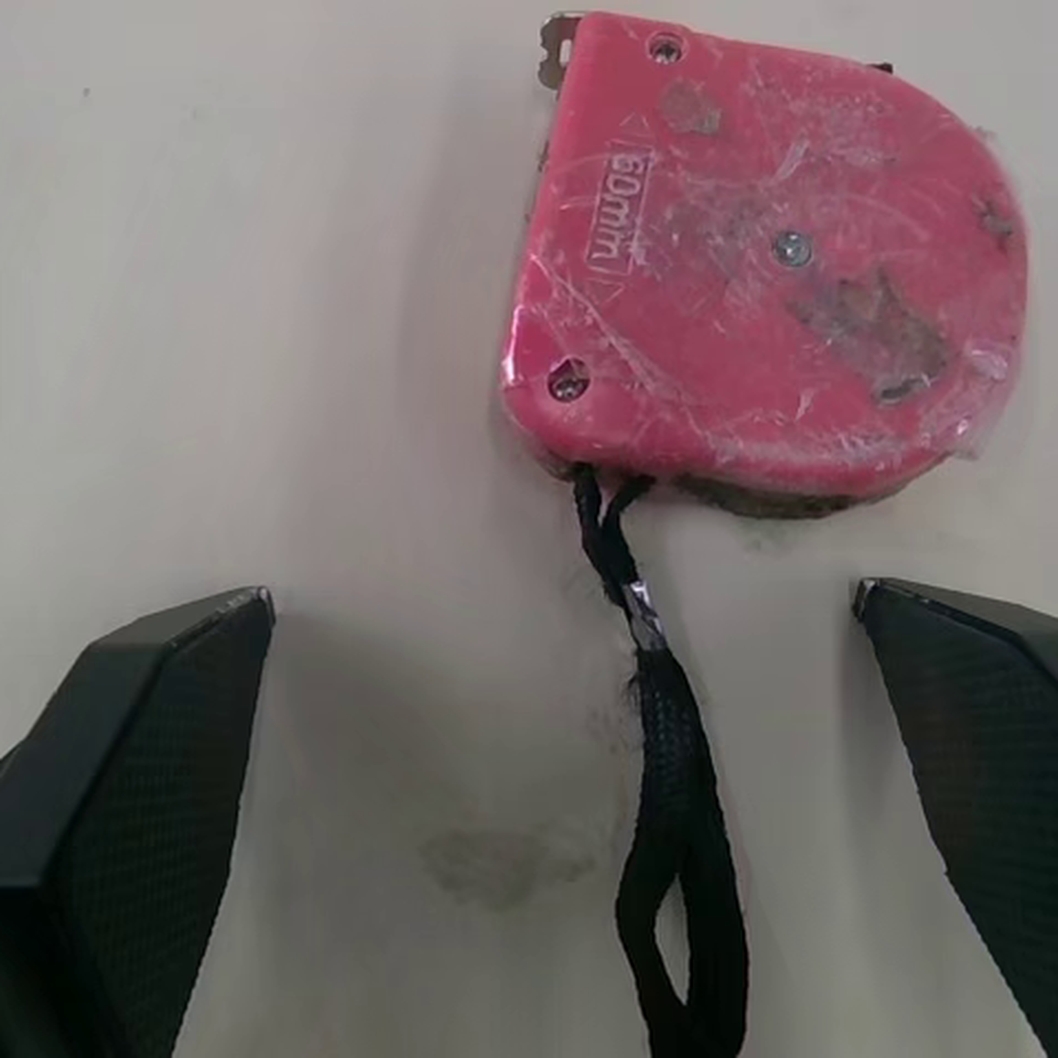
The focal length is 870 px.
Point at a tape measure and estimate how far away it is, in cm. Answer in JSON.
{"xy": [765, 289], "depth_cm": 9.9}
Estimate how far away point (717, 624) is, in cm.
10.6
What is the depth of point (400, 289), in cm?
11.9
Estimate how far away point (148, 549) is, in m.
0.11
